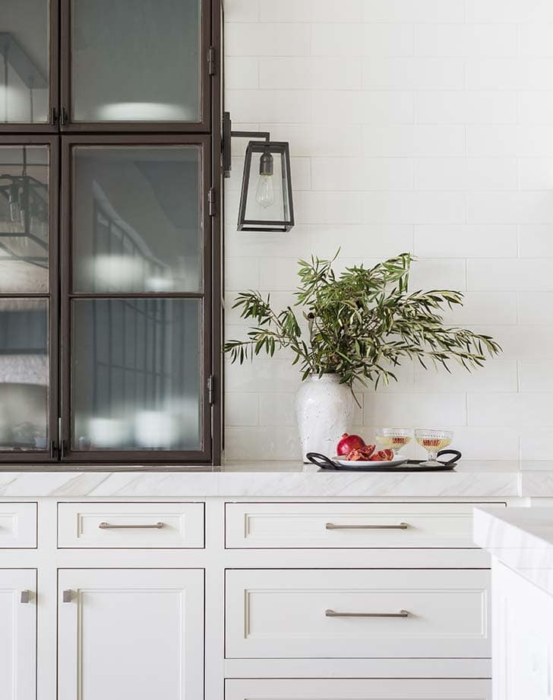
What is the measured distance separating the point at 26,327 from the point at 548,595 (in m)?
1.95

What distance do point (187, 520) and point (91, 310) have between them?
0.73m

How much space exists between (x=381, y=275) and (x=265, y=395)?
0.59 meters

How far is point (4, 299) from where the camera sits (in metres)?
2.52

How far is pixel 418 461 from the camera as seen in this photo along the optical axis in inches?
102

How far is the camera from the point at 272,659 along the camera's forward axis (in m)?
2.25

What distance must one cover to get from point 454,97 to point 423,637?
1.84 metres

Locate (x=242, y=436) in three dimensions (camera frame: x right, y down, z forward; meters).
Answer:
(-0.12, 0.30, 2.85)

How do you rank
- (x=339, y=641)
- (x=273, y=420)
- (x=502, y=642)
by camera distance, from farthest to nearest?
1. (x=273, y=420)
2. (x=339, y=641)
3. (x=502, y=642)

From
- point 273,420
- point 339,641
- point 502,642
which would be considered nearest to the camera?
point 502,642

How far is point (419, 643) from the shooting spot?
7.41 ft

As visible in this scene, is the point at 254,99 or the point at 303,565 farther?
the point at 254,99

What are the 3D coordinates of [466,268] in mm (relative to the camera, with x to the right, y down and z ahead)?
(678, -290, 2889)

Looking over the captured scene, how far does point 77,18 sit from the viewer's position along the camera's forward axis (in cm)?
254

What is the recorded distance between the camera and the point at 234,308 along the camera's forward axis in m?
2.85

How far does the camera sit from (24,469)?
2.37 meters

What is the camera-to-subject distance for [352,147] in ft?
9.52

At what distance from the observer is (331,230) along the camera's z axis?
289 centimetres

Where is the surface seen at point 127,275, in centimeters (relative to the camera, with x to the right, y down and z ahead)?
(-46, -23, 253)

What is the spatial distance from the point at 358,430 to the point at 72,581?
1.10 meters

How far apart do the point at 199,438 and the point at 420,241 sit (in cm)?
107

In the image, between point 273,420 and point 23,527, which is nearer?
point 23,527
